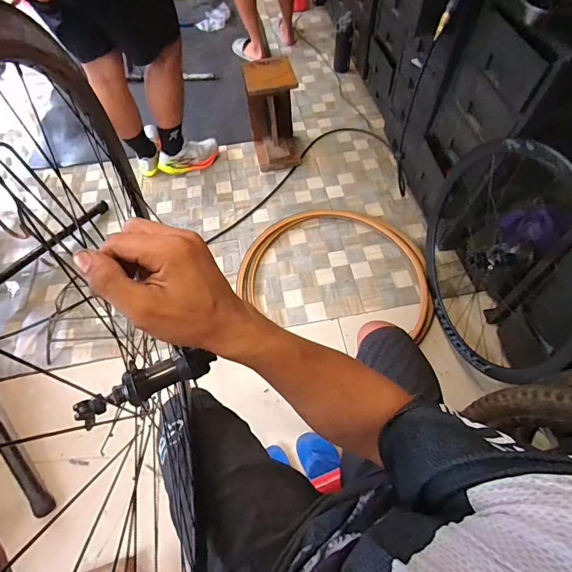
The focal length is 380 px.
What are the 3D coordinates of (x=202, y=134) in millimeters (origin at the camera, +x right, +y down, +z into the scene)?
(-433, -787, 1867)

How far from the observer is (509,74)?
938mm

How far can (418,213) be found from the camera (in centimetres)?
150.0

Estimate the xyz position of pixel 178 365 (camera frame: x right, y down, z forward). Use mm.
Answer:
(-104, 73, 375)

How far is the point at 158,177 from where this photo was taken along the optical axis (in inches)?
64.80

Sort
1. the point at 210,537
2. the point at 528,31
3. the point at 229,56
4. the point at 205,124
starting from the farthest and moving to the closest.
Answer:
the point at 229,56 > the point at 205,124 > the point at 528,31 > the point at 210,537

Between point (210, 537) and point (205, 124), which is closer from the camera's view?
point (210, 537)

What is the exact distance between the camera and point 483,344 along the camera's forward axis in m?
1.15

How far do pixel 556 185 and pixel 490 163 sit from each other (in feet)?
0.79

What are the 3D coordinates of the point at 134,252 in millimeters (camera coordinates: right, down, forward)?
(-111, -26, 274)

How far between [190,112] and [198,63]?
0.54 metres

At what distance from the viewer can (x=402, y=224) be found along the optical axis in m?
1.50

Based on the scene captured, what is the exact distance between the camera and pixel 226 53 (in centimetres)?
210.3

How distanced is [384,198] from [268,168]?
1.706 ft

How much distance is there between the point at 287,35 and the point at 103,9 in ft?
4.40

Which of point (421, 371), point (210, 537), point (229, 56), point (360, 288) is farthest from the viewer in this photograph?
point (229, 56)

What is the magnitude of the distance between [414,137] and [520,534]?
136.3 cm

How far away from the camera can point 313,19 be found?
237.6cm

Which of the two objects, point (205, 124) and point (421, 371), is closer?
point (421, 371)

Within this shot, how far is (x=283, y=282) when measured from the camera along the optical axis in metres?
1.38

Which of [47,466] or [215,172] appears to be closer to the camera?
[47,466]

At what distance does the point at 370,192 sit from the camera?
161.4 centimetres

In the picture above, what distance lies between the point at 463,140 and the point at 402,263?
458 mm
